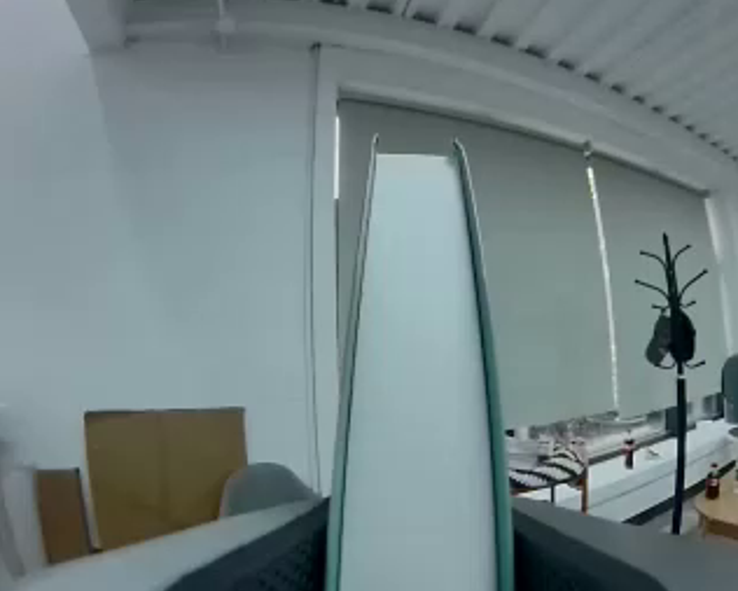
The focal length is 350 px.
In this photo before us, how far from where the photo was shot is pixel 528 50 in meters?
1.836

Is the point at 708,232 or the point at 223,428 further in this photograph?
the point at 708,232

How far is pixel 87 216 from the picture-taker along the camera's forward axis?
129.6 cm

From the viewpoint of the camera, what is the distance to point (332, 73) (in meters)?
1.638

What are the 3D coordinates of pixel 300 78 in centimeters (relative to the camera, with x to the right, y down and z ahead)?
(-35.1, -106.7, 160.8)

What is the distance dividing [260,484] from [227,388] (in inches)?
15.15

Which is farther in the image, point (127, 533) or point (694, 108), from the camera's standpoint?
point (694, 108)

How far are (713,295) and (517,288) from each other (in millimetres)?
2345

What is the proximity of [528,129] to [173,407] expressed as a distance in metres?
2.480

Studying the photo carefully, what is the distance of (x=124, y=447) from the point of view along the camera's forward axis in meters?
1.126

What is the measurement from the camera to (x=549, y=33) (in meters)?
1.682

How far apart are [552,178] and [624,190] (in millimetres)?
759

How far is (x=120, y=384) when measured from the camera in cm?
121.5

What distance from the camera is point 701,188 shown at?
2.498m

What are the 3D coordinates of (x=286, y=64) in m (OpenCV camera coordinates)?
(-0.427, -1.152, 1.607)

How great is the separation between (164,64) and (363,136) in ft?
3.493

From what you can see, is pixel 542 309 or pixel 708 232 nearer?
pixel 542 309

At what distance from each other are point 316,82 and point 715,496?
8.841 ft

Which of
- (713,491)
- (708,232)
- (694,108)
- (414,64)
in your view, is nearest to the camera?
(713,491)

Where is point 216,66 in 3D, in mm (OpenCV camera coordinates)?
(-753, -1114, 1526)

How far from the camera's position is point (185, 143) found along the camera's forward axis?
1436 mm

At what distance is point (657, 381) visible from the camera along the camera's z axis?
2.010 meters

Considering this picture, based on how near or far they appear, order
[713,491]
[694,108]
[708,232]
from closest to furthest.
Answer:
1. [713,491]
2. [694,108]
3. [708,232]
